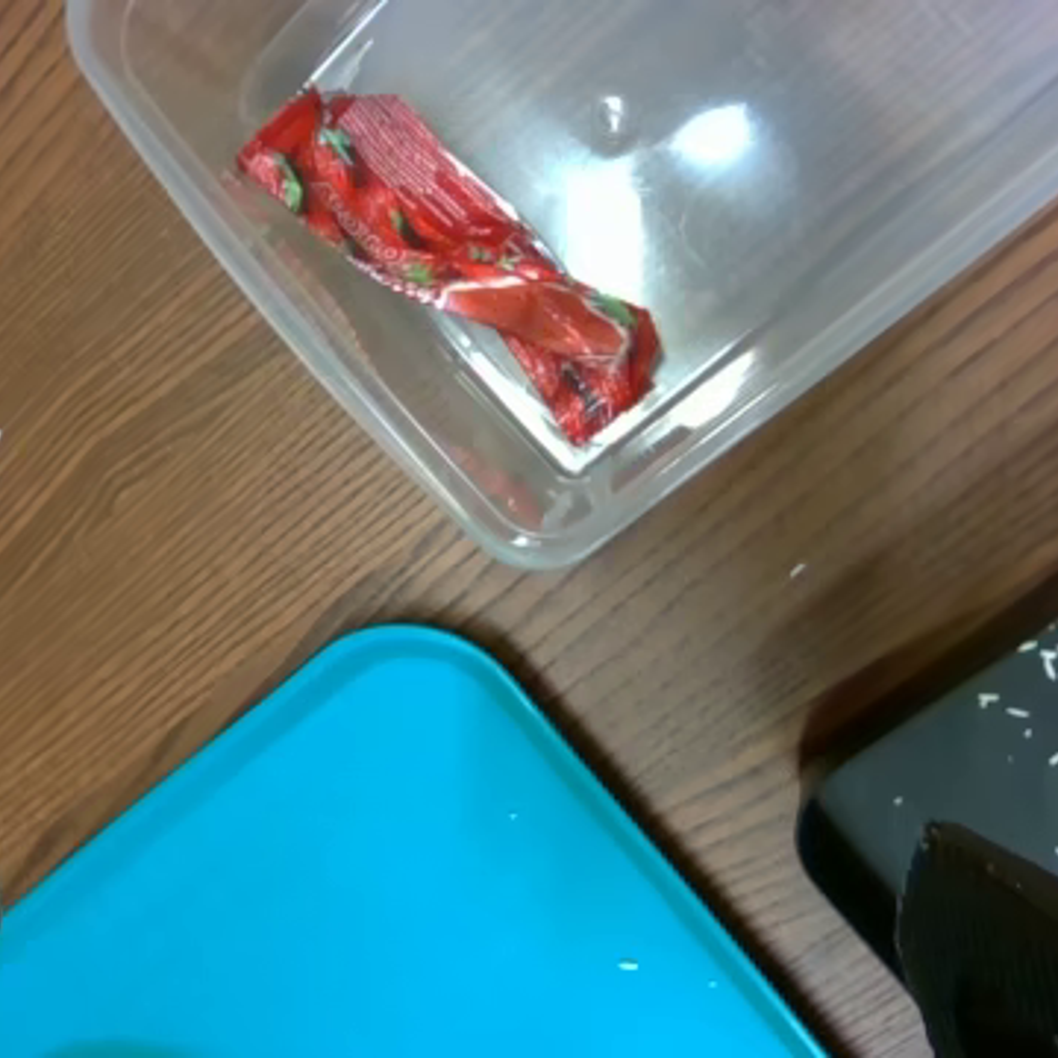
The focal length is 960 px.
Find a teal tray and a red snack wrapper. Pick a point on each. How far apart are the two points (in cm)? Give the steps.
Teal tray: at (380, 886), depth ≈ 35.4 cm
Red snack wrapper: at (348, 160), depth ≈ 27.3 cm
Offset across the image ≈ 23.9 cm
Depth offset = 35.4 - 27.3 = 8.1 cm
Straight-line distance = √(offset across the image² + depth offset²) = √(23.9² + 8.1²) = 25.2 cm
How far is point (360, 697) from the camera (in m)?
0.345
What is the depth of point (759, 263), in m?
0.295
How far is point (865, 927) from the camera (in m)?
0.308
